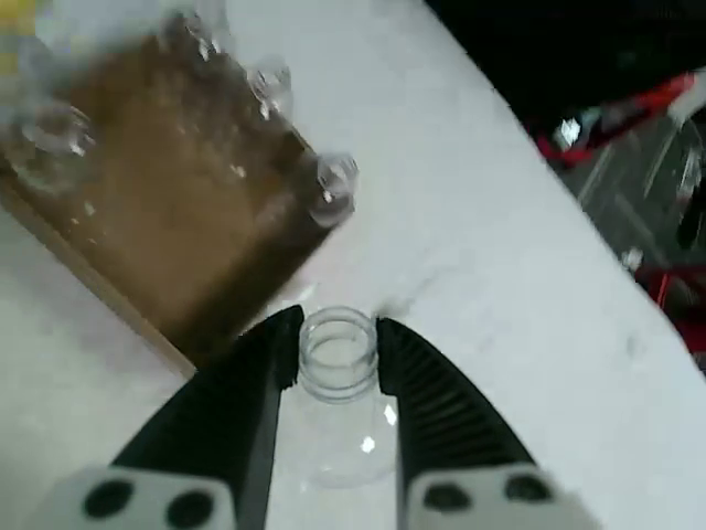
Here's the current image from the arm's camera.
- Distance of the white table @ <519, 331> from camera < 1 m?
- Yes.
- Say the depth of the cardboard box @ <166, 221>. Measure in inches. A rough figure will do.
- 14 in.
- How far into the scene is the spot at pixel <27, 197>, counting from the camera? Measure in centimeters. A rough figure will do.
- 31 cm.
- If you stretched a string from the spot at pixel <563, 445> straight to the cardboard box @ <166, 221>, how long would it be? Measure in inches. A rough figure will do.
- 15 in.
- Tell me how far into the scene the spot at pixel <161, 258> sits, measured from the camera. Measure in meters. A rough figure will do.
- 0.34 m.
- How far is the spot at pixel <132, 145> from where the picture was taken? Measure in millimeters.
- 351 mm.
